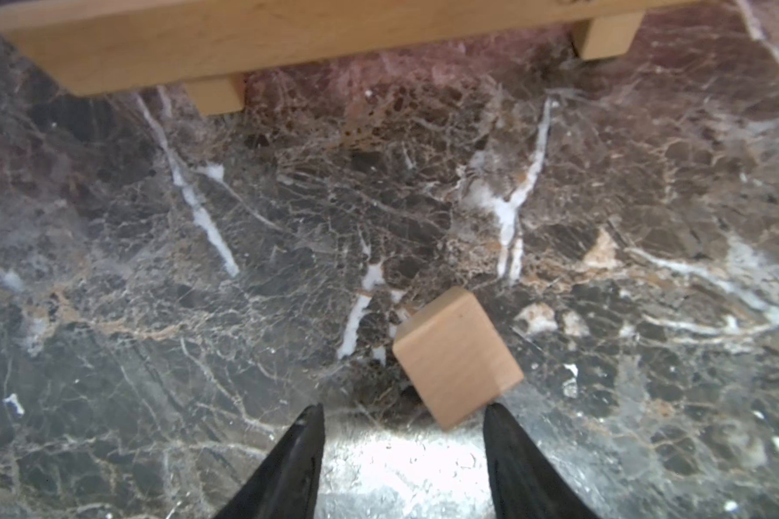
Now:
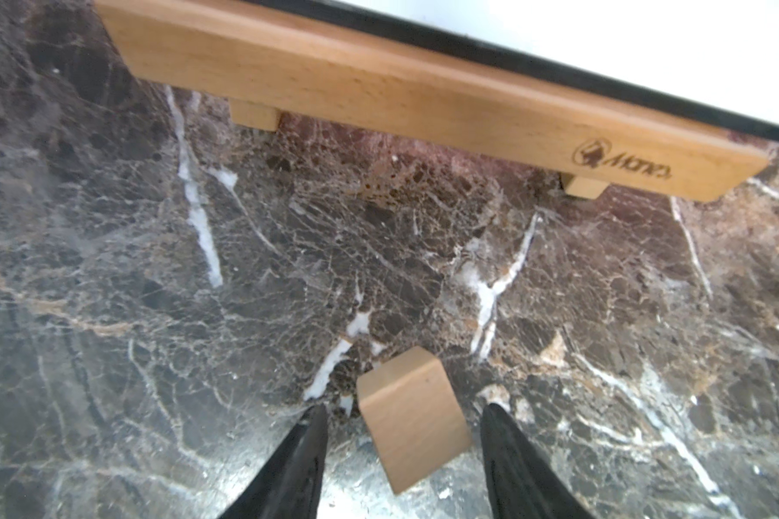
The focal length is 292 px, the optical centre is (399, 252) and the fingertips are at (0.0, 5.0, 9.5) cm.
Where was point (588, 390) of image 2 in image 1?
[654, 286]
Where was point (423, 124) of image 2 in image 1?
[357, 29]
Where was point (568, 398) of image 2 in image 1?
[628, 300]
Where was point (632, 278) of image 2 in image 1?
[697, 137]
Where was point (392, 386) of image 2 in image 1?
[422, 328]
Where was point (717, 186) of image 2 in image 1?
out of view
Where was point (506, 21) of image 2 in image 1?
out of view
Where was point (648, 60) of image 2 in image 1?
out of view
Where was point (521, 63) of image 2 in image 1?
out of view
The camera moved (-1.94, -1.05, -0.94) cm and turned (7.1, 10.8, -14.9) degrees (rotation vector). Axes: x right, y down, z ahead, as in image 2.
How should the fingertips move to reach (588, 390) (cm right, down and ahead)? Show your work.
Match in image 1: (654, 286)
Lens distortion: small
Without the rotation = (654, 286) rotated by (-7.1, -10.8, 14.9) degrees = (557, 369)
Shift in x = 557 − 588 = -31 px
Pixels from centre = 557 − 399 = 158 px
Depth = (focal length × move right − pixels from centre × move ahead) ÷ shift = (292 × (-1.94) − 158 × (-0.94)) ÷ (-31) = (-566.48 − (-148.52)) ÷ (-31) = -417.96 ÷ (-31) = 13.5 cm
Right of the camera ≈ 8.8 cm
Down from the camera ≈ 6.0 cm
Offset = (right, down, depth) − fingertips = (8.8, 6.0, 13.5) − (0.0, 5.0, 9.5) = (8.8, 1.0, 4.0) cm
Between the fingers? no
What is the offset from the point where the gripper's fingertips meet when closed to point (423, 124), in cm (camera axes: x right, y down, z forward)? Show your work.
Match in image 1: (357, 29)
Lens distortion: small
Without the rotation = (357, 29) rotated by (-7.1, -10.8, 14.9) degrees = (357, 67)
Shift in x = 357 − 423 = -66 px
Pixels from centre = 357 − 399 = -42 px
Depth = (focal length × move right − pixels from centre × move ahead) ÷ shift = (292 × (-1.94) − (-42) × (-0.94)) ÷ (-66) = (-566.48 − 39.48) ÷ (-66) = -605.96 ÷ (-66) = 9.2 cm
Right of the camera ≈ 0.8 cm
Down from the camera ≈ -3.8 cm
Offset = (right, down, depth) − fingertips = (0.8, -3.8, 9.2) − (0.0, 5.0, 9.5) = (0.8, -8.8, -0.3) cm
Between the fingers? no
